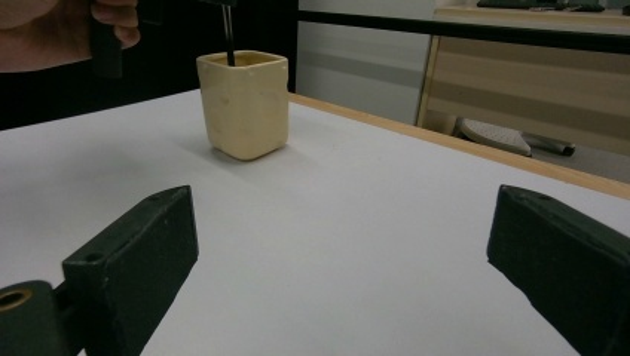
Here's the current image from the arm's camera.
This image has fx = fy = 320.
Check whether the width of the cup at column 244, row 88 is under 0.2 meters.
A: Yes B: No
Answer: A
